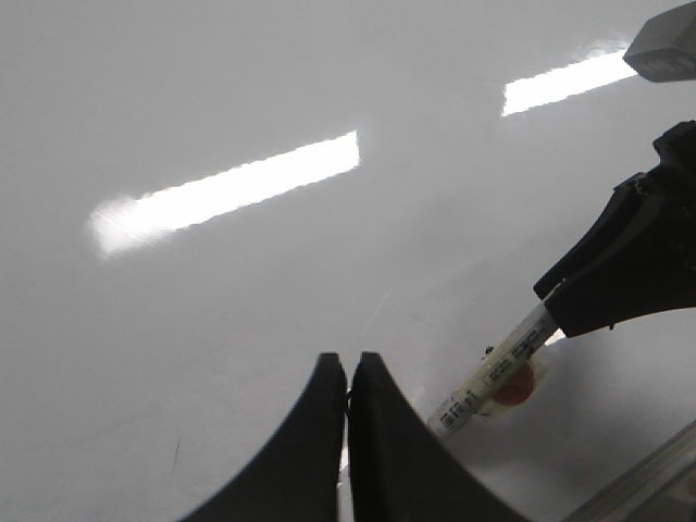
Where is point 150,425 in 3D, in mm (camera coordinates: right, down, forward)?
(-99, 93, 269)

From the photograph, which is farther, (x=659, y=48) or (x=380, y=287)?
(x=380, y=287)

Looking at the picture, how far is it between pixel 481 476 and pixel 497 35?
0.35m

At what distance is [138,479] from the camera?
0.26 meters

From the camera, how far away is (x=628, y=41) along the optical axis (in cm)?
51.8

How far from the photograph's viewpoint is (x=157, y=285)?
0.30 meters

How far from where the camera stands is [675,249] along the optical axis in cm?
23.4

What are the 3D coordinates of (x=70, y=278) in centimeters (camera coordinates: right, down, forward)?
(-14.8, 2.1, 28.7)

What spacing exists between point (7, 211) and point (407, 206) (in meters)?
0.24

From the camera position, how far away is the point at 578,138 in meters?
0.45

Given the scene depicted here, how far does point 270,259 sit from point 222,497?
263 millimetres

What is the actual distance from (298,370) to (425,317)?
0.291 ft

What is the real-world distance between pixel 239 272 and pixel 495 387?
0.511ft

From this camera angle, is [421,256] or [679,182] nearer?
[679,182]

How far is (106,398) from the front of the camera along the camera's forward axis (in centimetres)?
26.8

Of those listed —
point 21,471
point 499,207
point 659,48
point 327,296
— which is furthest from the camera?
point 499,207

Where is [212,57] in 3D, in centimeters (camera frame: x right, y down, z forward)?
(-9.3, -12.5, 37.0)

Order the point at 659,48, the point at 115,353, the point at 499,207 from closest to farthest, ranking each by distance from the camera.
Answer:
the point at 659,48
the point at 115,353
the point at 499,207

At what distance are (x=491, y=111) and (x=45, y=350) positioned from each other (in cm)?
34.7

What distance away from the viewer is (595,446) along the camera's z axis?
13.14 inches

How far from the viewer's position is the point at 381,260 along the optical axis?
0.35m

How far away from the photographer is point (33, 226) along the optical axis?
0.961 feet

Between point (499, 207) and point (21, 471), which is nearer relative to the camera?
point (21, 471)
